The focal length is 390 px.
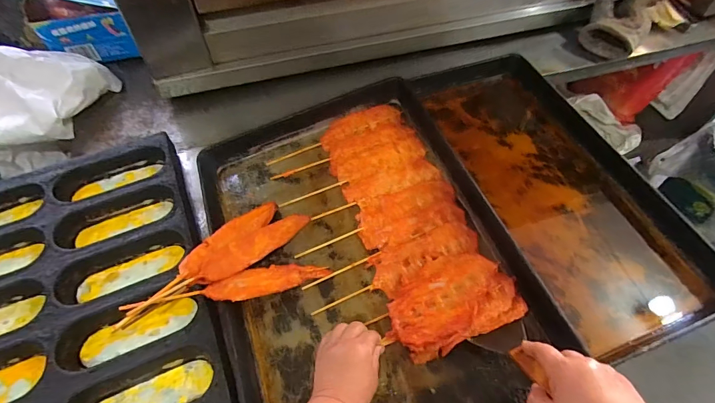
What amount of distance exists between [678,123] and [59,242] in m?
2.001

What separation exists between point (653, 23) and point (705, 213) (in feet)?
2.347

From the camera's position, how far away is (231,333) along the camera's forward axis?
1.716ft

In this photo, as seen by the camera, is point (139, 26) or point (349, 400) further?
point (139, 26)

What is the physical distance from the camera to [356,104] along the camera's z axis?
2.444 feet

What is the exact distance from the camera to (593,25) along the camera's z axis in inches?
36.92

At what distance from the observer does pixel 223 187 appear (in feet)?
2.272

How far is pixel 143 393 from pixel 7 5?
1149 millimetres

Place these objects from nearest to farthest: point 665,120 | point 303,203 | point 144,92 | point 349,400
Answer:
point 349,400, point 303,203, point 144,92, point 665,120

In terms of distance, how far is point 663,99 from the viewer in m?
1.516

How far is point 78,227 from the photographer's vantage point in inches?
24.93

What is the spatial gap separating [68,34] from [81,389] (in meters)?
0.786

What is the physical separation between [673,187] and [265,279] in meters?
1.546

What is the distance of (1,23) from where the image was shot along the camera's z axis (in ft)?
3.512

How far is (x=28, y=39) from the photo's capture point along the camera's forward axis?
1.058 meters

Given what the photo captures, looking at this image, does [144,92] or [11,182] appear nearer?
[11,182]

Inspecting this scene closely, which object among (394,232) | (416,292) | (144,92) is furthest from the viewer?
(144,92)

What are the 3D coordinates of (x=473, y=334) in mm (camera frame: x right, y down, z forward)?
(145, 167, 483)

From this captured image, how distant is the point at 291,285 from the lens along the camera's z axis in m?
0.561

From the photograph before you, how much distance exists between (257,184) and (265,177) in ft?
0.065

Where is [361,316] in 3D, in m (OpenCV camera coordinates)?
(0.006, 0.162, 0.545)

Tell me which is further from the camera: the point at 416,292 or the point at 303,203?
the point at 303,203

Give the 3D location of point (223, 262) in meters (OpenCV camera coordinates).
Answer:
(-0.187, 0.085, 0.537)
